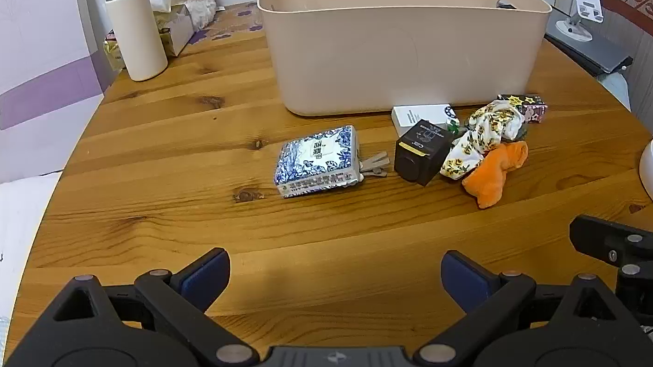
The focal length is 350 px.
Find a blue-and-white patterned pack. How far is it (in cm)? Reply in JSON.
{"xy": [319, 161], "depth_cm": 25.6}
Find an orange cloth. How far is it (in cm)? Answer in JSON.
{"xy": [499, 171], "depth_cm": 24.4}
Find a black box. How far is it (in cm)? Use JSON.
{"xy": [423, 151], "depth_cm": 25.9}
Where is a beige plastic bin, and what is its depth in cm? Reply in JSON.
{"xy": [401, 48], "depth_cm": 28.3}
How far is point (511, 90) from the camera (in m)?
0.330
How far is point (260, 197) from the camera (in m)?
0.278
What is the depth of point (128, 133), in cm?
35.7
